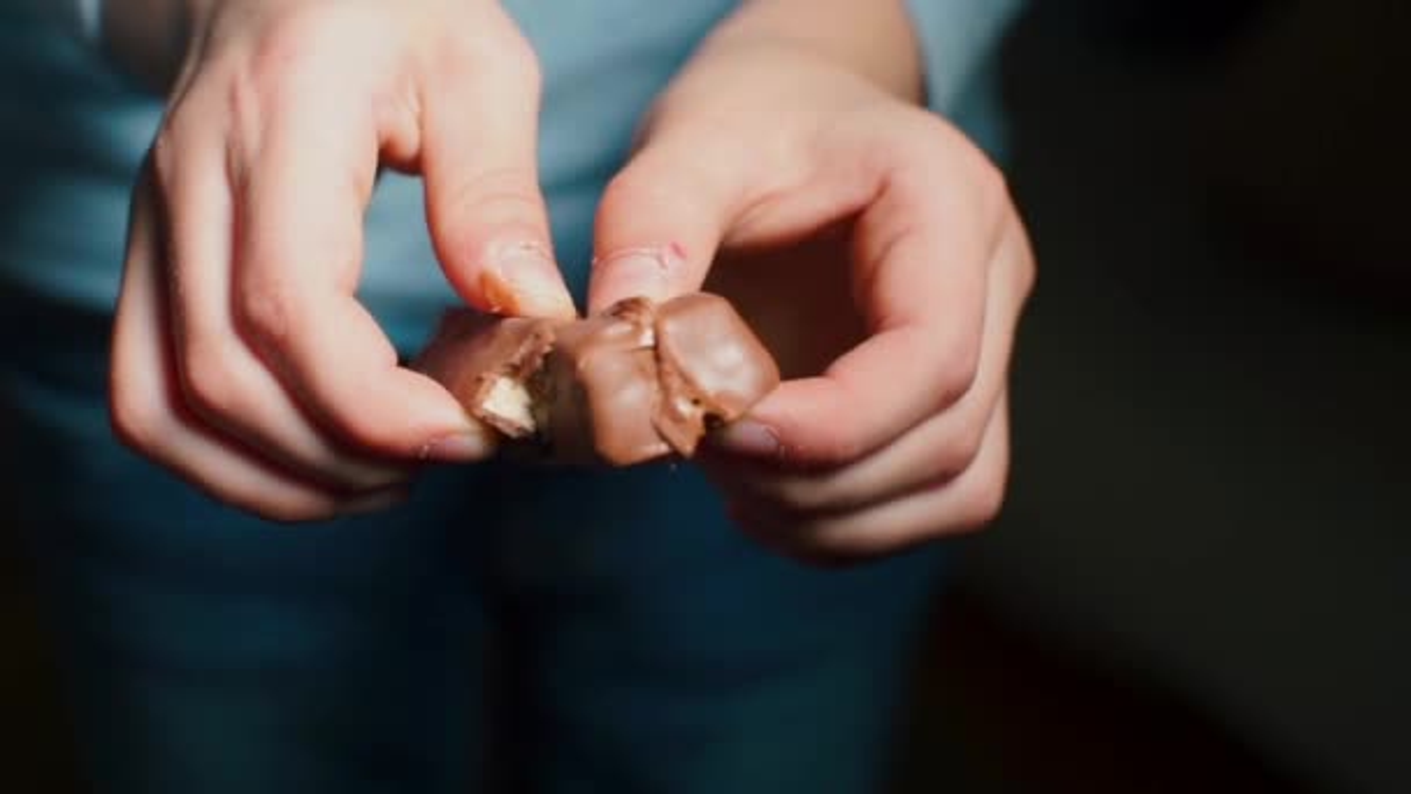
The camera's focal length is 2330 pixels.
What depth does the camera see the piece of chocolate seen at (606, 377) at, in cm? ~44.8cm
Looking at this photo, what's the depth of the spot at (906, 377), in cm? ~46.6cm
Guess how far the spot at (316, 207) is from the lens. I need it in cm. ~44.6cm
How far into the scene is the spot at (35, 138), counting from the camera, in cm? ~53.7cm
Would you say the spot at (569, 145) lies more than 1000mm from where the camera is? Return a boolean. false
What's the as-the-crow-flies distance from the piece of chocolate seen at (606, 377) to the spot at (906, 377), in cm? ~6.2cm
